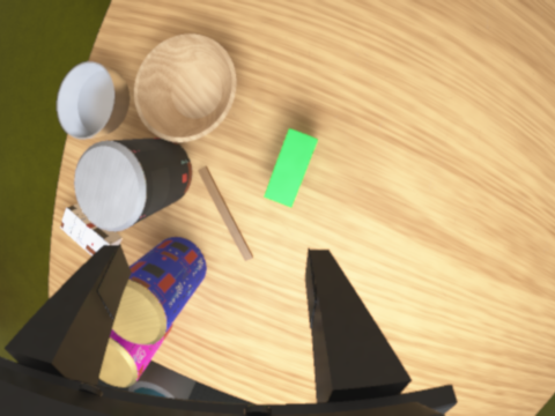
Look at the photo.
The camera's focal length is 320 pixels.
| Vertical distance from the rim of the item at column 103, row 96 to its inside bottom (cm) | 3.3 |
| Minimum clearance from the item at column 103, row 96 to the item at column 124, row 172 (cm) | 3.6 |
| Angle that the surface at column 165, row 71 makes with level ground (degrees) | 60 |
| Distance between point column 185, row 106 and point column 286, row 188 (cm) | 14.2 |
